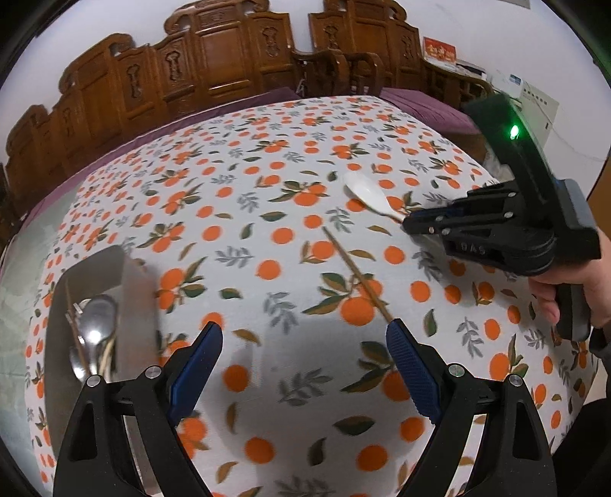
Input: Guess how far the surface at column 269, row 225 is from the lens.
Output: around 9.4 inches
Input: Range to the surface at column 254, row 181?
Output: around 11.3 inches
Input: Does the surface at column 301, row 61 or the surface at column 390, row 413 sit farther from the camera?
Output: the surface at column 301, row 61
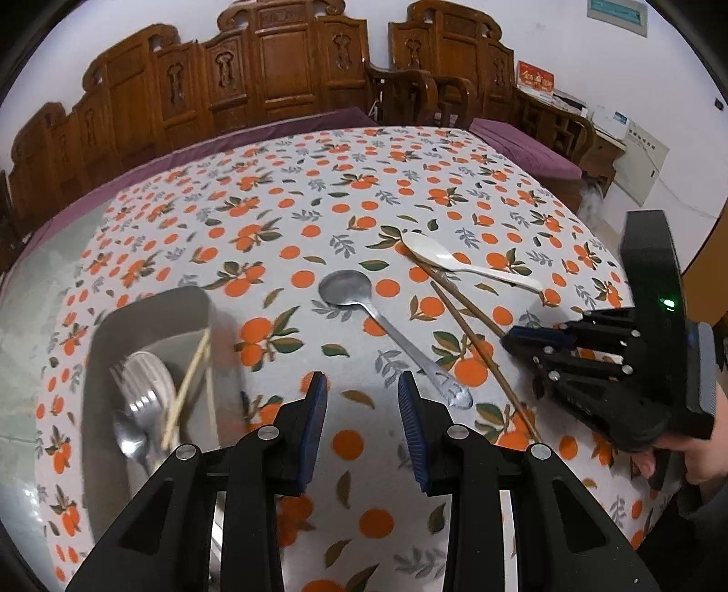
Input: Guess how far the surface at column 253, row 327 is from the lens.
Output: around 8.7 inches
Input: Range to the surface at column 372, row 375?
Output: around 7.9 inches
Input: Does the surface at column 524, row 259 or the surface at column 398, row 184 sit farther from the camera?
Output: the surface at column 398, row 184
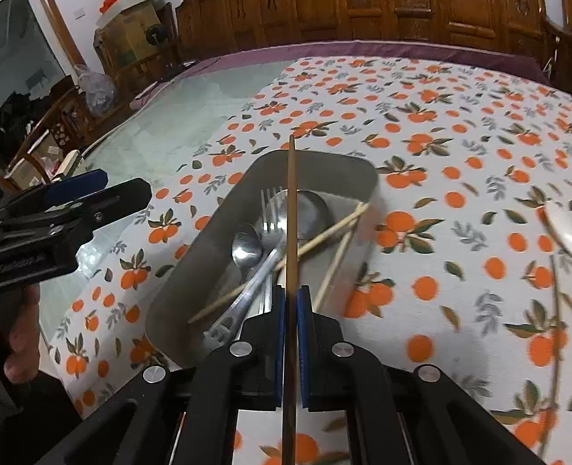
Input: Guess how far the surface at column 450, row 256 is from the lens.
Output: around 8.1 inches
Input: Range to the surface at column 340, row 216?
Output: around 10.3 inches
Input: Does the surface at column 131, row 85 or the surface at column 429, row 330 sit farther from the camera?
Output: the surface at column 131, row 85
